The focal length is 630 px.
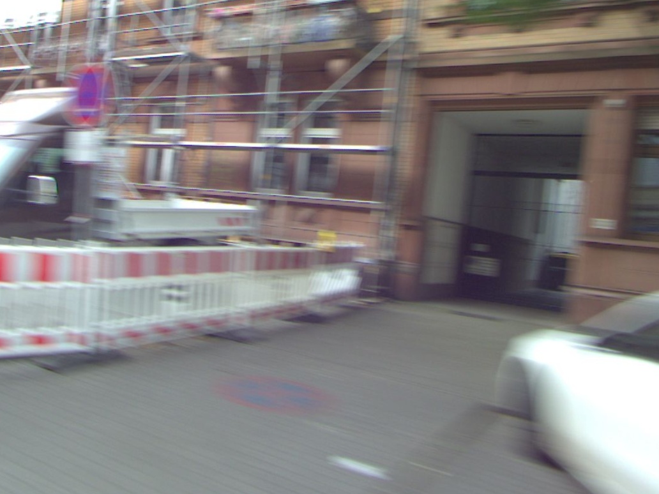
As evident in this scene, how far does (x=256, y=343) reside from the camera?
24.1ft

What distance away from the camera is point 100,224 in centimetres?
857

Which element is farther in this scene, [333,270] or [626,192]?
[626,192]

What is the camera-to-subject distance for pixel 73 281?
542 centimetres

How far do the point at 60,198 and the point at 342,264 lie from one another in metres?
4.84

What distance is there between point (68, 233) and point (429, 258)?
787 cm

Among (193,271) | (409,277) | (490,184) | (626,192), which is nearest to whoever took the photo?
(193,271)

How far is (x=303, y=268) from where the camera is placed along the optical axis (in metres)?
9.04

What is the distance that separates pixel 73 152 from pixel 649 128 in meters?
9.38

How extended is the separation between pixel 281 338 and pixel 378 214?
440 cm

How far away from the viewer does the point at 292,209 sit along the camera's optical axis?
44.8 ft

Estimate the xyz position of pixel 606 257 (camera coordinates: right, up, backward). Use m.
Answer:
(4.41, -0.15, -11.15)

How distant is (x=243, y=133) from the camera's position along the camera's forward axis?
14264mm

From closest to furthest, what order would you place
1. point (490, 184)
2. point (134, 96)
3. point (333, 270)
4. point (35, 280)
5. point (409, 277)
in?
point (35, 280) < point (333, 270) < point (409, 277) < point (134, 96) < point (490, 184)

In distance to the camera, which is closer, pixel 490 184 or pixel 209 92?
pixel 209 92

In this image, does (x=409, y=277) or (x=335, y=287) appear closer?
(x=335, y=287)

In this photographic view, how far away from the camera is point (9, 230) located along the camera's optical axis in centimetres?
684

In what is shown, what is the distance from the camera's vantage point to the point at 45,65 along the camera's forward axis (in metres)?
17.8

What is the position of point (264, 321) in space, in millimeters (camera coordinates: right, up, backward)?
(-848, -930, -8093)

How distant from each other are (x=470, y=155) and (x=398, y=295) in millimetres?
4474

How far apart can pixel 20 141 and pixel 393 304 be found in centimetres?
721

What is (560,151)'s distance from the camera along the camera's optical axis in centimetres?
1667

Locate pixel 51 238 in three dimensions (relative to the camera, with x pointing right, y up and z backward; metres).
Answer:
(-3.45, 0.10, -7.41)
